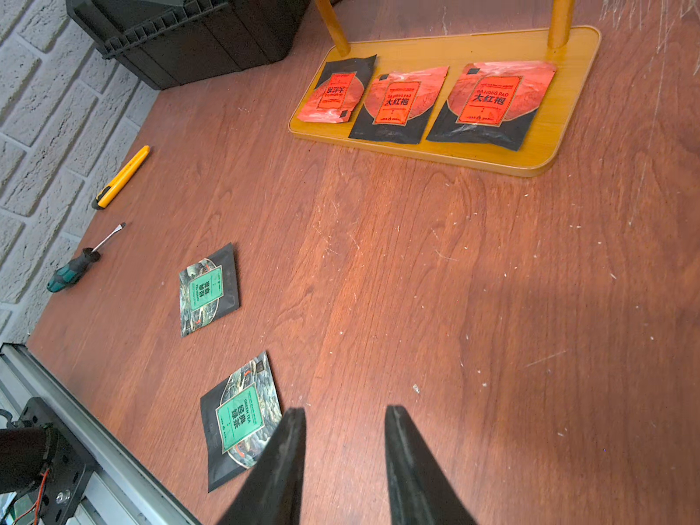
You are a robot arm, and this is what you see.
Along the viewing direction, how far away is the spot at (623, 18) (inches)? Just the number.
9.8
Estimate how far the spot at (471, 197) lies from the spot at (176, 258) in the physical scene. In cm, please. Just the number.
37.2
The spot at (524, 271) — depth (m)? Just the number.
0.216
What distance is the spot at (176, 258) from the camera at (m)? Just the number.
0.398
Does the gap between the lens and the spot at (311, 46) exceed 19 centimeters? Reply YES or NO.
YES.
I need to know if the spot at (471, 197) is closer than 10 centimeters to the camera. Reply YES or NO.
NO.
